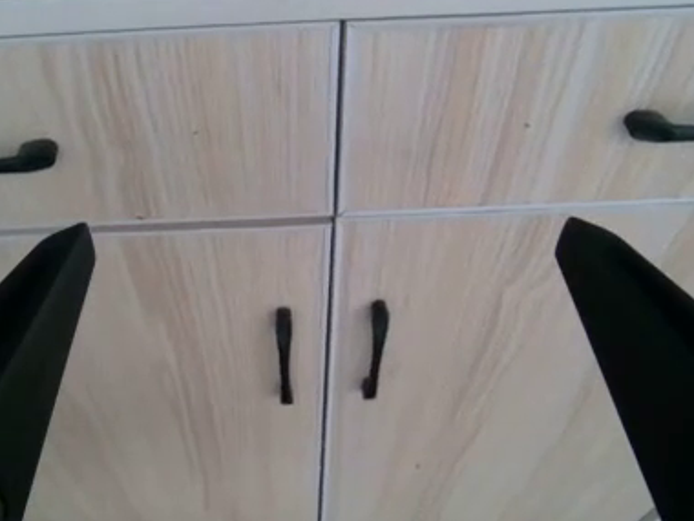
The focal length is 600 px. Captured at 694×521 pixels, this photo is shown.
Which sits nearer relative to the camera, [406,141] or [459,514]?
[406,141]

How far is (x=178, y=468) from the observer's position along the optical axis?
699mm

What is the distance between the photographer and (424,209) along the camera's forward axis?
47.6cm

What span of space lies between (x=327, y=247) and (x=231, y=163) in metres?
0.108

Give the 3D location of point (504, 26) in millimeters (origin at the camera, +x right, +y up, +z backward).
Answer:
(90, 136, -359)

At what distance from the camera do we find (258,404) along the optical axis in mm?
609

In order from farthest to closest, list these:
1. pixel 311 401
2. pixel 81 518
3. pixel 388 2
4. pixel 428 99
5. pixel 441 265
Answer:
pixel 81 518
pixel 311 401
pixel 441 265
pixel 428 99
pixel 388 2

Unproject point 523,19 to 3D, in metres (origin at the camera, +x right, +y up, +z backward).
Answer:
(0.100, 0.139, -0.358)

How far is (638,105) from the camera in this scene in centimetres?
42.2

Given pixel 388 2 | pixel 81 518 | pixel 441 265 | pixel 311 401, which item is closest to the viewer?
pixel 388 2

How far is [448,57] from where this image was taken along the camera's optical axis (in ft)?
1.228

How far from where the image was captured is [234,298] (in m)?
0.499

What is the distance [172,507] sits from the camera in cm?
78.7

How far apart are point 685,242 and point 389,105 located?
11.92 inches

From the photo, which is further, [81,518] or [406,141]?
[81,518]

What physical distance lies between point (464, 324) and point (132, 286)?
292mm

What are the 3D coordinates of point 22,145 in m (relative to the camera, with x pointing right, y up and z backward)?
(-0.205, 0.073, -0.359)

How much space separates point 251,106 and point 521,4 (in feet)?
0.547

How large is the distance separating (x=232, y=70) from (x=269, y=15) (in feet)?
0.133

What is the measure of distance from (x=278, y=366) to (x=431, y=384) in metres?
0.162

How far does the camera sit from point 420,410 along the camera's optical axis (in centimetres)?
65.2

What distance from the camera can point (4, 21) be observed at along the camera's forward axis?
0.987ft

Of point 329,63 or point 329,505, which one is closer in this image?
point 329,63
